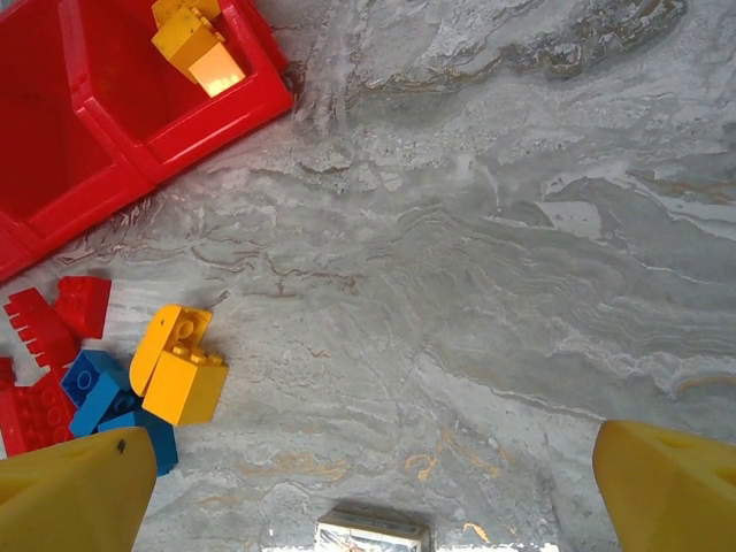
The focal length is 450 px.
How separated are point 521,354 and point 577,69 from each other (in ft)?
0.556

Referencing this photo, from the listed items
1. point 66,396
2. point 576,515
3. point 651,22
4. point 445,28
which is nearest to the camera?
point 576,515

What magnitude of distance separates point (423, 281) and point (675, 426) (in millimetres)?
144

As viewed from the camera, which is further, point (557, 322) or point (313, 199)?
point (313, 199)

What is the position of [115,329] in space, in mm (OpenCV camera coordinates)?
(-198, 41, 348)

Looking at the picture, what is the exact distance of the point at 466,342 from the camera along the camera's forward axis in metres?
0.252

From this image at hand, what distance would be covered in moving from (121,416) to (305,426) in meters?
0.122

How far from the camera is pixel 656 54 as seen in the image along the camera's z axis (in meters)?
0.247

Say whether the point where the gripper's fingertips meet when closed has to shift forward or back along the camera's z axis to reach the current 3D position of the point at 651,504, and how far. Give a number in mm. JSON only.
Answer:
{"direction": "back", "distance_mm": 17}

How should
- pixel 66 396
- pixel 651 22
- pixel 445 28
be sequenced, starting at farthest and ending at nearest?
1. pixel 66 396
2. pixel 445 28
3. pixel 651 22

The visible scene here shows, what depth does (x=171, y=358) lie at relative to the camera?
28.3 centimetres

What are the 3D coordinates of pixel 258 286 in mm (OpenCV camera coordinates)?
(-77, 7, 309)

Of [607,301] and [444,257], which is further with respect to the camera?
[444,257]

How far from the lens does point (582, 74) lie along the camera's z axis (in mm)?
259

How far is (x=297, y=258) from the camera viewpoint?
11.91 inches

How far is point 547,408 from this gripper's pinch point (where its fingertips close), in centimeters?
16.8

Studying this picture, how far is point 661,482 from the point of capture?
0.241 ft

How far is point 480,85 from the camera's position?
0.281 m

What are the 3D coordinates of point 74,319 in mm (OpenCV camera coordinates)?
(-226, 33, 341)

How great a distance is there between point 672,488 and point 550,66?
0.853ft

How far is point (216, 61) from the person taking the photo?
1.068ft

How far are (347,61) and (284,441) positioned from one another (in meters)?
0.263

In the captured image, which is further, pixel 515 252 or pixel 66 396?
pixel 66 396

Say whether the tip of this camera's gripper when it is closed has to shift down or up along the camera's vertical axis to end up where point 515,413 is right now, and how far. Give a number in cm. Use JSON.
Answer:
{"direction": "down", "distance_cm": 3.7}

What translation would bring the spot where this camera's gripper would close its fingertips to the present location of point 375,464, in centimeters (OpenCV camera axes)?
(0.2, 7.2, 16.3)

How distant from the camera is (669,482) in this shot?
7.2cm

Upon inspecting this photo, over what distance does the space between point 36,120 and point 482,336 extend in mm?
424
